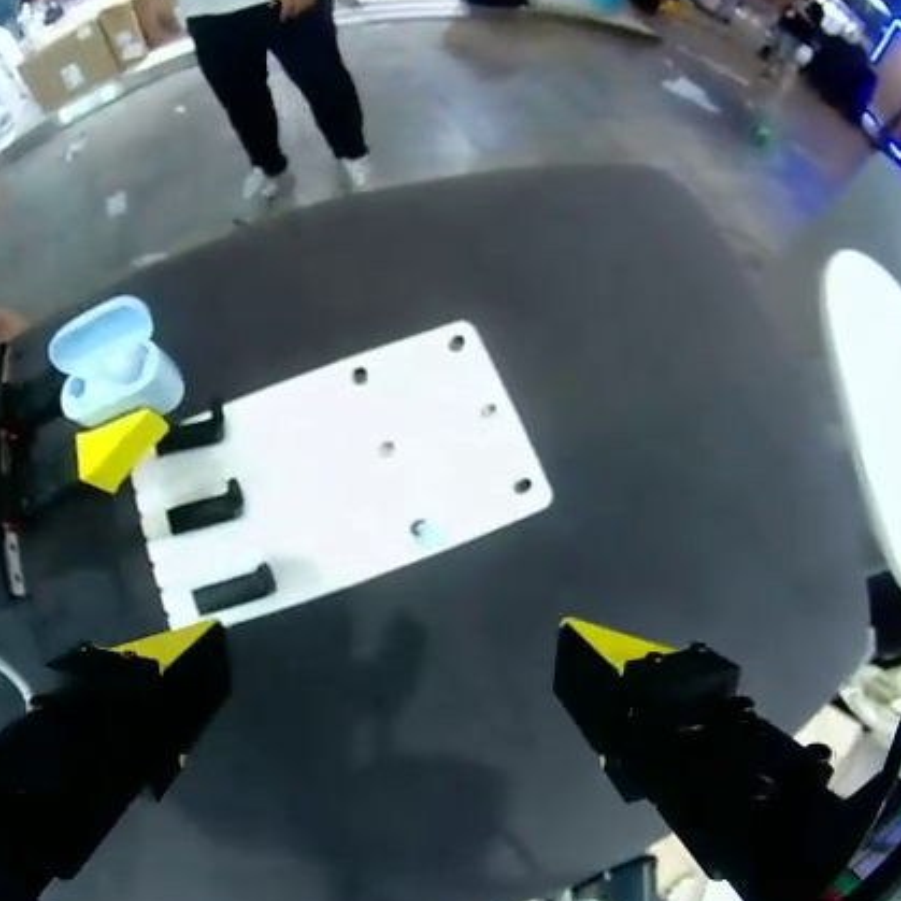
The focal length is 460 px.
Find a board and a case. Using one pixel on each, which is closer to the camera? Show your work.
Board: at (362, 446), depth ≈ 32.4 cm
Case: at (110, 364), depth ≈ 15.1 cm
Comparison: 15.1 < 32.4
Closer to the camera: case
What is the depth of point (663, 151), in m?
1.322
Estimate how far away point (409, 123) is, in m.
1.304
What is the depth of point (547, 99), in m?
1.369
